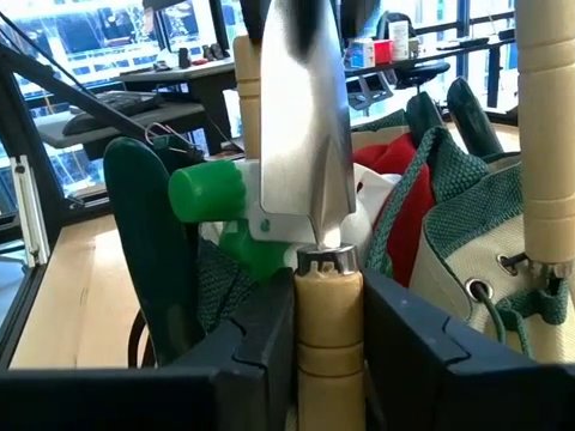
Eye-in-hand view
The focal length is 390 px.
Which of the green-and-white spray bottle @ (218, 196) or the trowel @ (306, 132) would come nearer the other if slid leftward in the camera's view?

the trowel

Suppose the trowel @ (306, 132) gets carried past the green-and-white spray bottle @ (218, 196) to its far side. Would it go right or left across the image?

left

